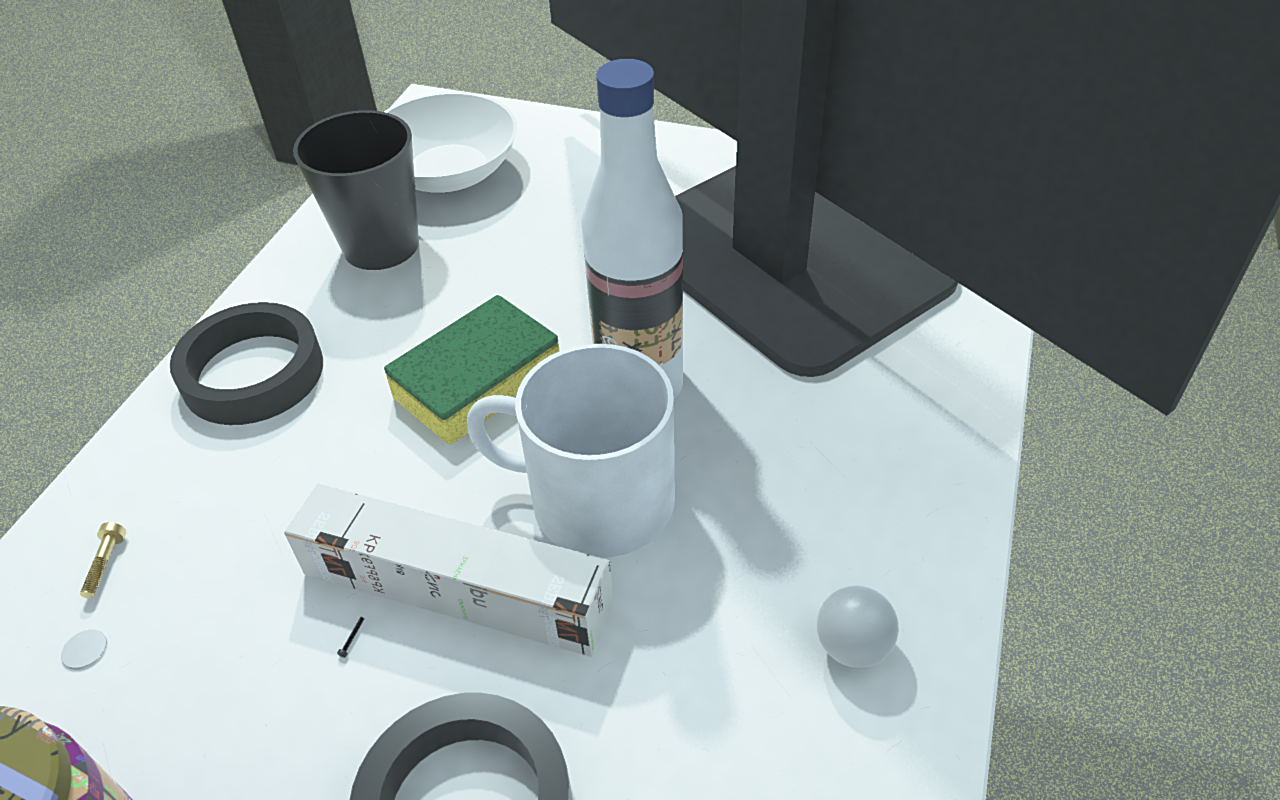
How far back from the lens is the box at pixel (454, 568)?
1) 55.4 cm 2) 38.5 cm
1
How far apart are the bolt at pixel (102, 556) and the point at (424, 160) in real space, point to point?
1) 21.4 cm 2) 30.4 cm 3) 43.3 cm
3
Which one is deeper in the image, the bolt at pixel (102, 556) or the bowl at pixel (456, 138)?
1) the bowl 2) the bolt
1
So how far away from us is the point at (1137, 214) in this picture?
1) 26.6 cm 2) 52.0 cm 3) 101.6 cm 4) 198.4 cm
2
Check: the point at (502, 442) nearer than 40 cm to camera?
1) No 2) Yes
1
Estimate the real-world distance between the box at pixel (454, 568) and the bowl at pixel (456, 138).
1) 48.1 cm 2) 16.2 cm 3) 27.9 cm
1
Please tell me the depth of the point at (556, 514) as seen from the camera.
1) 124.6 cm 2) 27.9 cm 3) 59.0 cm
3
